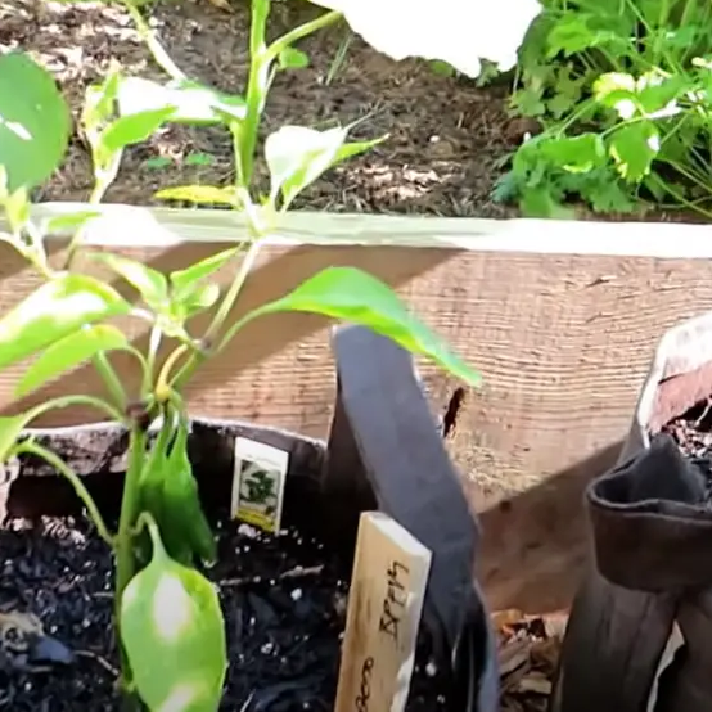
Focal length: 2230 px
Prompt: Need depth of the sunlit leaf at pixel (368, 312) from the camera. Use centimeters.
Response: 106.0

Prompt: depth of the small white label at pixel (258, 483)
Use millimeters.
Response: 1320

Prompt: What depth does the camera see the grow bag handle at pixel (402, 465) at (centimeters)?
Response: 121.5

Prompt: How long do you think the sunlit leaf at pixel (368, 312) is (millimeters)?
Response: 96

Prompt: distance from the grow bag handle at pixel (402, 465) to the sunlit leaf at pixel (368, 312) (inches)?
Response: 7.0

